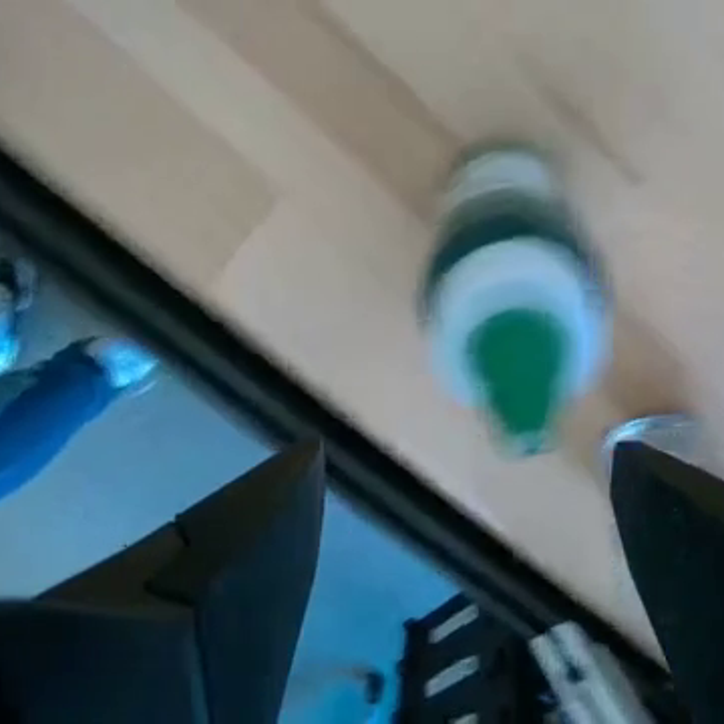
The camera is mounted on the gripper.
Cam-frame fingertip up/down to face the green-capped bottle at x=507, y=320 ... up
